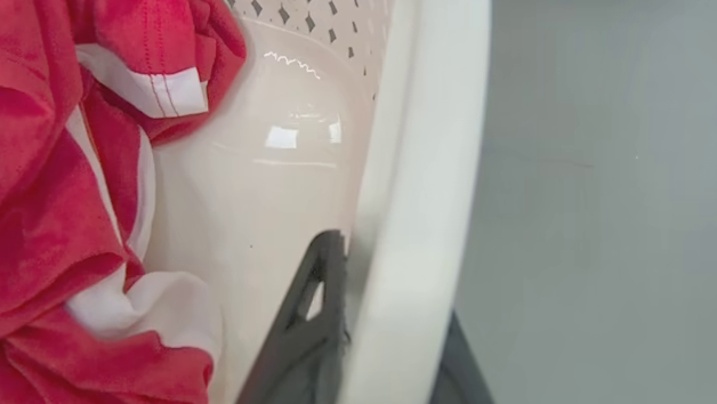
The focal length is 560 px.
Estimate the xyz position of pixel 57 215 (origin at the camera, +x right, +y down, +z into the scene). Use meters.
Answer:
(-0.090, 0.004, 0.167)

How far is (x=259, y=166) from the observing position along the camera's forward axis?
0.691 feet

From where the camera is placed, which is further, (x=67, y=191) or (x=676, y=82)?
(x=676, y=82)

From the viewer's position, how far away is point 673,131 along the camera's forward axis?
209 millimetres

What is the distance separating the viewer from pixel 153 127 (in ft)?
0.678

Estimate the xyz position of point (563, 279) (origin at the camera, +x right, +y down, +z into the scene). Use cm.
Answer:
(7.5, 2.8, 20.7)

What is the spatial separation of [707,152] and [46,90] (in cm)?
22.4

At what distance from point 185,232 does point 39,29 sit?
0.280 feet

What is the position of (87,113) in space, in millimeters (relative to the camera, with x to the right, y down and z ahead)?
(-92, -30, 189)

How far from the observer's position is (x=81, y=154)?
174 millimetres

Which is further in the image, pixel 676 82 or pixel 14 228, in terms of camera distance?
pixel 676 82

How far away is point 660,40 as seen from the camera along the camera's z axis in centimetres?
21.6

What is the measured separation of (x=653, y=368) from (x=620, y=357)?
11 millimetres

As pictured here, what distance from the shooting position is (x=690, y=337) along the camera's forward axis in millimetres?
197

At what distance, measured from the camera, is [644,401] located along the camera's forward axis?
0.196 meters

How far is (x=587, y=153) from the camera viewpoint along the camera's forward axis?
0.213 m

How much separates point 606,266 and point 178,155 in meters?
0.166

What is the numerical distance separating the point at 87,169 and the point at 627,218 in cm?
18.7

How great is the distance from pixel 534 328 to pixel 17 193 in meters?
0.178

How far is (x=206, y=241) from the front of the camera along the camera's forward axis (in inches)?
8.35
